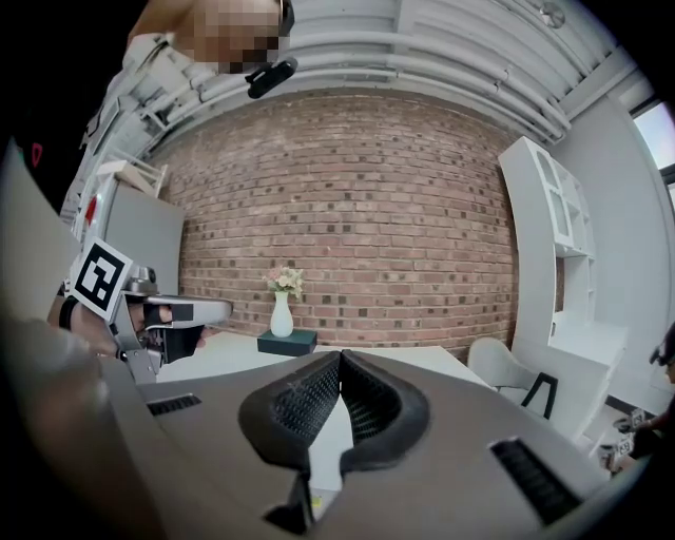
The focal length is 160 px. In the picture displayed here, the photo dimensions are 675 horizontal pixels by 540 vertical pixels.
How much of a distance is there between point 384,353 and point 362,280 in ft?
1.240

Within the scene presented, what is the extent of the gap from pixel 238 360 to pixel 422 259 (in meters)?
0.982

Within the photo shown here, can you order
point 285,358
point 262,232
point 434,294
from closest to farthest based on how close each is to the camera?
point 285,358 → point 434,294 → point 262,232

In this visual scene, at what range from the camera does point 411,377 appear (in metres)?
0.067

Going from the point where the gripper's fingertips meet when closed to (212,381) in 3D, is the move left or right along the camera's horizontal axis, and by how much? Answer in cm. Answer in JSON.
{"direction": "left", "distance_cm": 5.0}

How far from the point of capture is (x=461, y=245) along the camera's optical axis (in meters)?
0.771

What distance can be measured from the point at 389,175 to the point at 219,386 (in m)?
1.022

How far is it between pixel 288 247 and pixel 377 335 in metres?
0.657

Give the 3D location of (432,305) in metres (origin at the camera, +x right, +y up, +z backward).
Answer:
(0.489, -0.184, -0.766)

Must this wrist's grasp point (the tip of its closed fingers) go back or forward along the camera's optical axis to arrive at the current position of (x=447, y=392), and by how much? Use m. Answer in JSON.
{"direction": "back", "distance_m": 0.056}

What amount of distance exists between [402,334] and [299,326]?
543 millimetres

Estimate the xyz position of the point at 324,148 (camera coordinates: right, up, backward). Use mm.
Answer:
(-101, 759, -842)

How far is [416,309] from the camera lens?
77.0cm

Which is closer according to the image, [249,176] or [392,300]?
[392,300]

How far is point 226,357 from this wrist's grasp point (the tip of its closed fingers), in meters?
0.728

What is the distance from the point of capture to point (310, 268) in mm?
810

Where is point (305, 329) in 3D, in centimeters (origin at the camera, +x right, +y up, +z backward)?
(-18.5, -31.0, -79.7)

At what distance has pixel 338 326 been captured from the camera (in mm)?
788

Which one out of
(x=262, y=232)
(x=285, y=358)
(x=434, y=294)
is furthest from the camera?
(x=262, y=232)

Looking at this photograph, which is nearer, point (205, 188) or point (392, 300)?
point (392, 300)

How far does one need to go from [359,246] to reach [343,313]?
35.3 centimetres

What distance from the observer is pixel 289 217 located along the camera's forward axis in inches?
32.67

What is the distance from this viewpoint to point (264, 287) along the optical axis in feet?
2.692

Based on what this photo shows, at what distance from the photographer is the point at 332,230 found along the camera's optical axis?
81.2cm

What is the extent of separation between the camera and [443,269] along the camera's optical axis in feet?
2.530

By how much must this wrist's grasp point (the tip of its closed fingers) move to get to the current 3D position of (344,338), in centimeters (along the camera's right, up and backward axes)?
(2.6, -29.5, -67.7)

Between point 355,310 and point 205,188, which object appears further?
point 205,188
